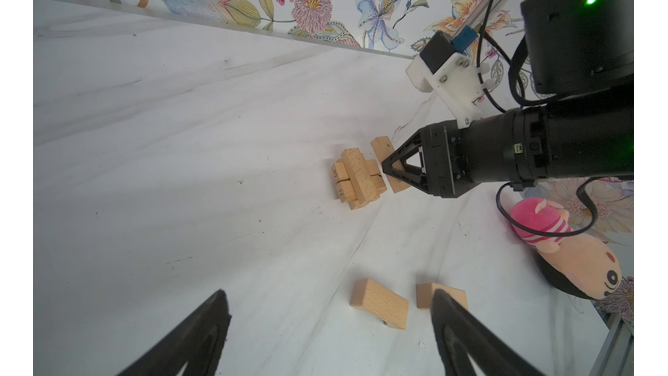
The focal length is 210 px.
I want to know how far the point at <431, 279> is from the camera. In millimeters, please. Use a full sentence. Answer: The camera depth at the point at <431, 279> is 313 mm.
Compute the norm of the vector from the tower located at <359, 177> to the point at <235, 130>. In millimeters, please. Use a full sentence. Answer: The tower located at <359, 177> and the point at <235, 130> are 182 mm apart.
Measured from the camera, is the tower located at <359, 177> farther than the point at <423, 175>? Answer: yes
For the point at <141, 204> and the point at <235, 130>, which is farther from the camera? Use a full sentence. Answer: Given the point at <141, 204> and the point at <235, 130>, the farther one from the lens is the point at <235, 130>.
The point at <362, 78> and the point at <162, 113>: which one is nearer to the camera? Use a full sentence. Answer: Comparing the point at <362, 78> and the point at <162, 113>, the smaller distance from the camera belongs to the point at <162, 113>.
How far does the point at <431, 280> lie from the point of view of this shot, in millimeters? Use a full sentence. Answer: The camera is separated from the point at <431, 280> by 312 mm.
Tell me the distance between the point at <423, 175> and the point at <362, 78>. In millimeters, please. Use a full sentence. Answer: The segment joining the point at <423, 175> and the point at <362, 78> has a length of 321 mm.
